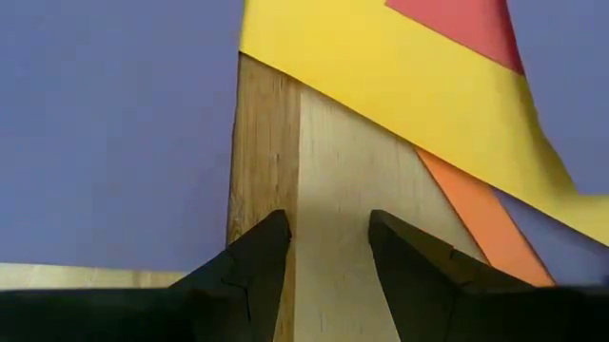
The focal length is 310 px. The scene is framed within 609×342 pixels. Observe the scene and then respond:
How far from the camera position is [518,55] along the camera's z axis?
115 millimetres

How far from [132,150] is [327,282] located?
0.294 feet

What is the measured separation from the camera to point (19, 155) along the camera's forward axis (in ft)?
0.404

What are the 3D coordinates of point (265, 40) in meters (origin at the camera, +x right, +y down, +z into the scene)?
(-0.014, -0.052, 0.123)

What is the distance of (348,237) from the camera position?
0.363 feet

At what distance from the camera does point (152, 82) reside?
0.124 m

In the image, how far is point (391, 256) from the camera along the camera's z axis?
0.086 metres

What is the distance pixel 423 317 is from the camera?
0.070 meters

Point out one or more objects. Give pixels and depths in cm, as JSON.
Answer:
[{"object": "yellow sheet", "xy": [400, 104], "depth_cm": 11.5}]

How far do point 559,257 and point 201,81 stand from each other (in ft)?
0.473

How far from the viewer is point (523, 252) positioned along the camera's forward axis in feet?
0.345

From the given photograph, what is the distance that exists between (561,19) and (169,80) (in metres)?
0.151

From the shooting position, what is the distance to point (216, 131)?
119mm

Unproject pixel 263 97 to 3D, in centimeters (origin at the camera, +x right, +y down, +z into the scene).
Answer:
(-1.5, -2.9, 12.1)
